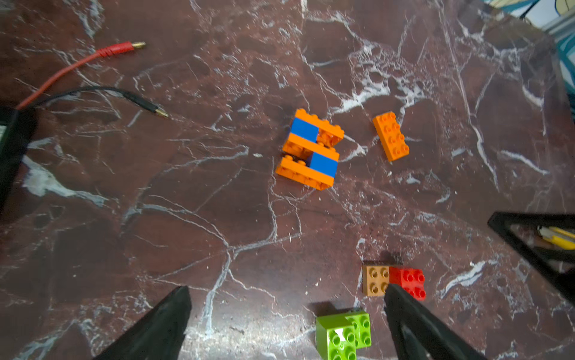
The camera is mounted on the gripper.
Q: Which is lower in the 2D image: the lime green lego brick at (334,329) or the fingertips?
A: The lime green lego brick at (334,329).
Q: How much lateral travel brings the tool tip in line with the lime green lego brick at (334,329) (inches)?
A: right 1.9
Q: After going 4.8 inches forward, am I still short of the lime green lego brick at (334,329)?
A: No.
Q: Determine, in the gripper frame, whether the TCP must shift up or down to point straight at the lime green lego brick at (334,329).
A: down
